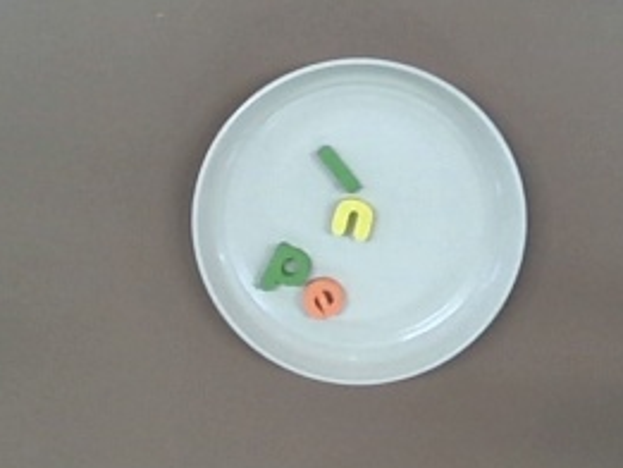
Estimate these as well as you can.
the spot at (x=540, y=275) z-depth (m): 0.574
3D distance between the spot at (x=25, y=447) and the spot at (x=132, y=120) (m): 0.234
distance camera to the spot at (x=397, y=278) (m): 0.578
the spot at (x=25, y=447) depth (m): 0.623
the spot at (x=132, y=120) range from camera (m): 0.570
